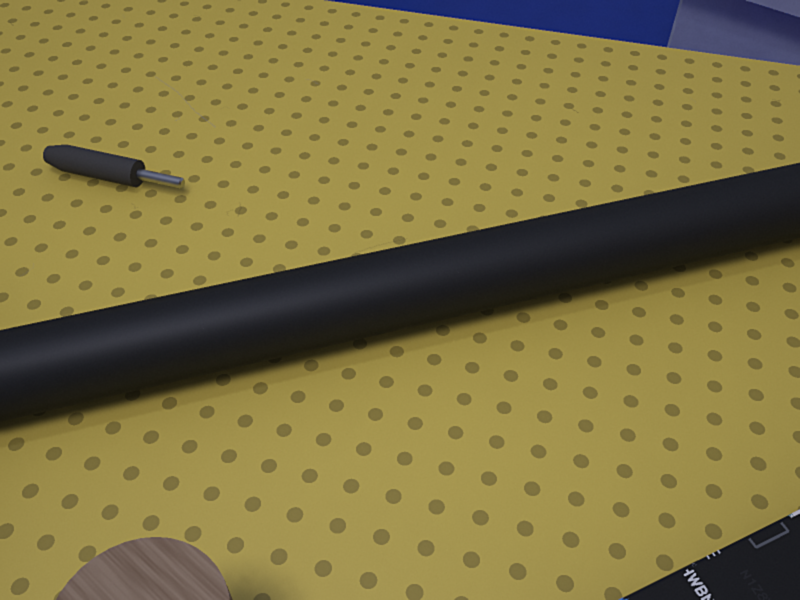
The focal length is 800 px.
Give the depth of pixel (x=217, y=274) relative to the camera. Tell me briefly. I'd estimate 26.2 cm.
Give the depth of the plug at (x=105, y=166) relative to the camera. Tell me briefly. I'd estimate 28.5 cm.
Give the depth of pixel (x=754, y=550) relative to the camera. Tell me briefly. I'd estimate 18.1 cm.
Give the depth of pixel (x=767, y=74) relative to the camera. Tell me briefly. I'd estimate 34.0 cm.
